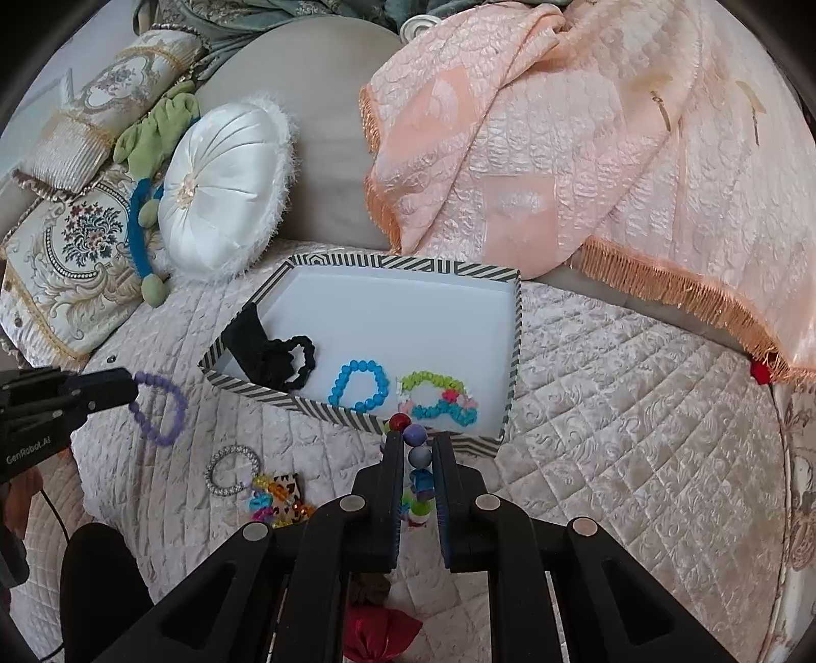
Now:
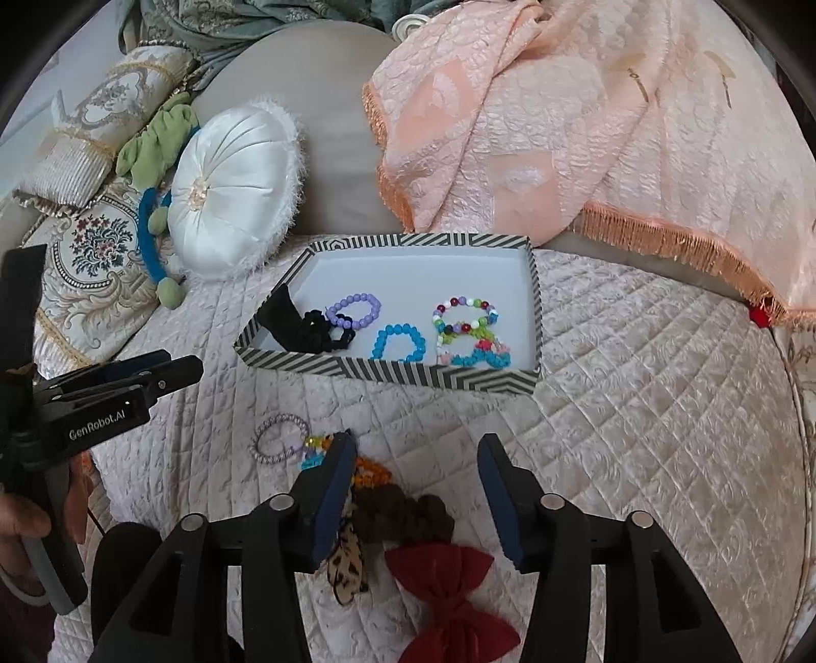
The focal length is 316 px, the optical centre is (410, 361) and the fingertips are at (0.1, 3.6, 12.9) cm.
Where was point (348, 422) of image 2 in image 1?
[298, 463]
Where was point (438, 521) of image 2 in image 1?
[370, 586]
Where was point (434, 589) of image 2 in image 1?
[359, 651]
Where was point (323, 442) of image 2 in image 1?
[269, 484]
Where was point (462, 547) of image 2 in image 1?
[391, 611]
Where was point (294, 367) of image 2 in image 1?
[253, 395]
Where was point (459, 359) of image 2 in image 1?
[421, 409]
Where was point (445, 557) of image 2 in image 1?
[372, 622]
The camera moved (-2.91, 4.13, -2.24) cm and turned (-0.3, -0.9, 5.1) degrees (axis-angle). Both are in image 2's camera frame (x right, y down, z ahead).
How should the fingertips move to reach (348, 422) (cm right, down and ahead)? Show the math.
Same point in image 1: (298, 463)
Lens distortion: too large to triangulate
Depth by eye: about 27.9 cm
Right of the camera: about -5.7 cm
Down from the camera: about 5.5 cm
From the fingertips = (right, down, depth) - fingertips = (-5.7, 5.5, 27.9) - (0.1, 3.6, 12.9) = (-5.8, 1.9, 15.0) cm
Between the fingers? no
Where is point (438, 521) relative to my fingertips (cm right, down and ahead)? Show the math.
Same point in image 1: (370, 586)
Lens distortion: too large to triangulate
Depth by eye: about 19.2 cm
Right of the camera: about 1.8 cm
Down from the camera: about 10.8 cm
From the fingertips = (right, down, depth) - fingertips = (1.8, 10.8, 19.2) - (0.1, 3.6, 12.9) = (1.7, 7.2, 6.3) cm
Between the fingers? no
